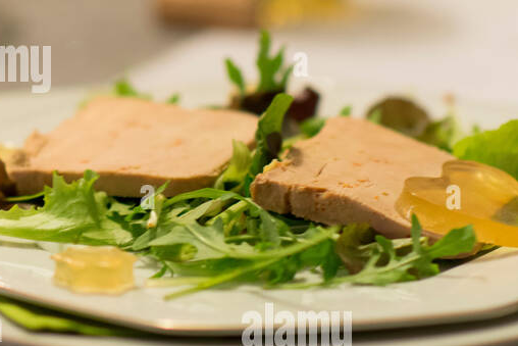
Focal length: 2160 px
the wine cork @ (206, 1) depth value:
35.2 inches
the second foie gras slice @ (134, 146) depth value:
23.0 inches
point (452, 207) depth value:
21.3 inches
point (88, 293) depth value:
20.4 inches
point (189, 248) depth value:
21.1 inches
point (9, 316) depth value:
20.4 inches
